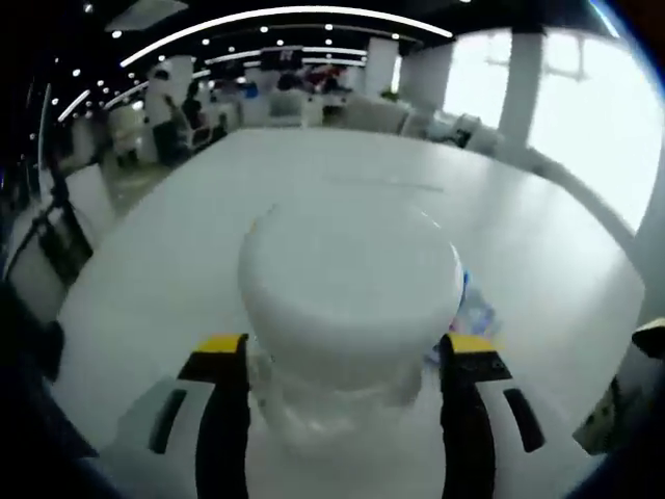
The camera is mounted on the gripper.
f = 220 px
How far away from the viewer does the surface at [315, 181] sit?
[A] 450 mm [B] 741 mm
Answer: A
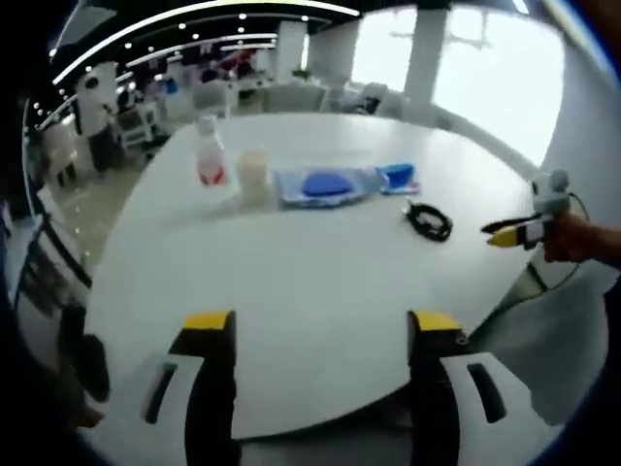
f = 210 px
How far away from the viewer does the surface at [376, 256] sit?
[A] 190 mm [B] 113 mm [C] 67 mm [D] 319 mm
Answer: D
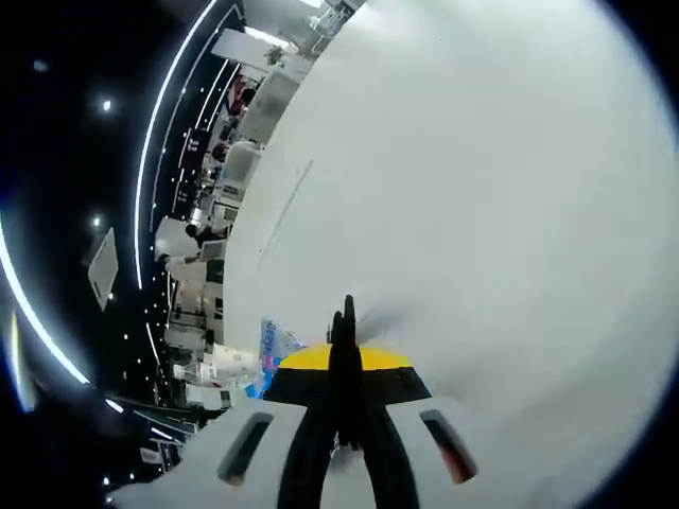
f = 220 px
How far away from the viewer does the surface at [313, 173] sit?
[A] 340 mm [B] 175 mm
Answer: A
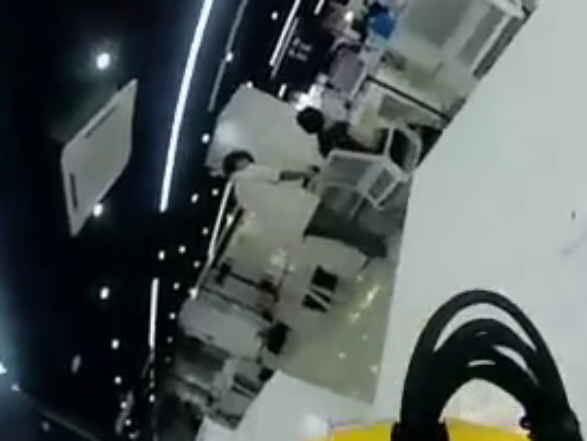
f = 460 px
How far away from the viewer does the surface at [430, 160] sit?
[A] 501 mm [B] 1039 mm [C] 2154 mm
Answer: B
